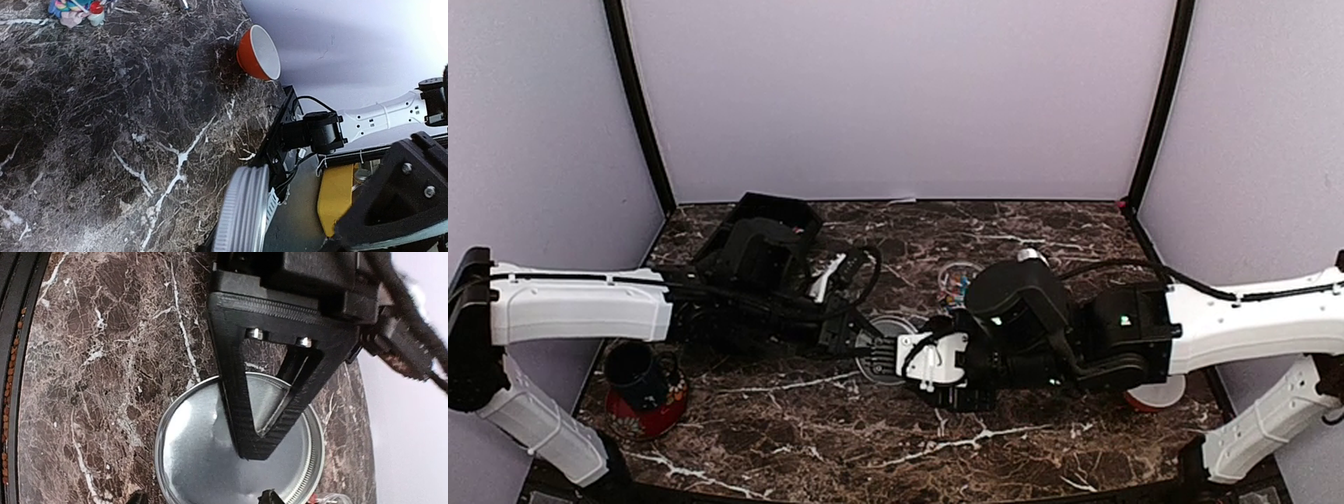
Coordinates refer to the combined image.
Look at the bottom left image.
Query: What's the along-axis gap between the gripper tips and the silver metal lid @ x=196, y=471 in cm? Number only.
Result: 2.7
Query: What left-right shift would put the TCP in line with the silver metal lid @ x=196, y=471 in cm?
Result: 0.4 left
